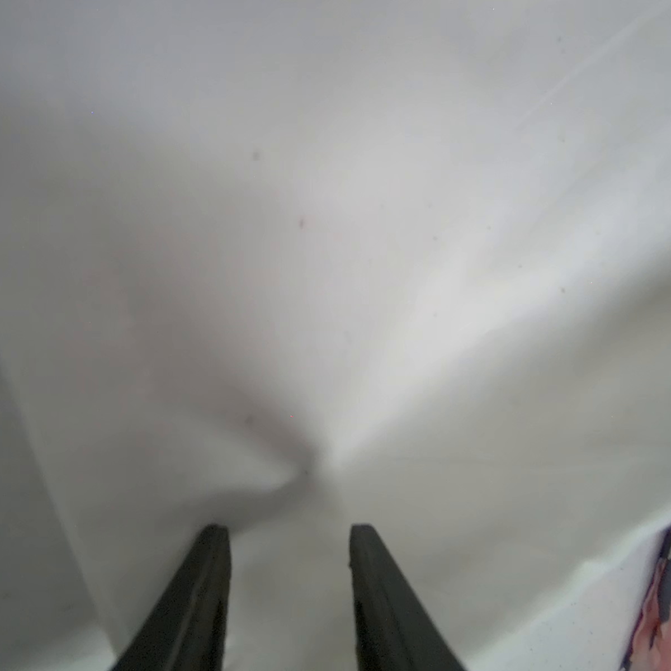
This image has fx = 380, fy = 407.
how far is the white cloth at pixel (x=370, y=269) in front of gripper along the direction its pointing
The white cloth at pixel (x=370, y=269) is 3.4 cm ahead.
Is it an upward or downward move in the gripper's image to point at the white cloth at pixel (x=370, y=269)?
Shift up.
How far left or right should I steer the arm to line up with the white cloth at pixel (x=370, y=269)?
Best guess: 2.1 cm to the right.
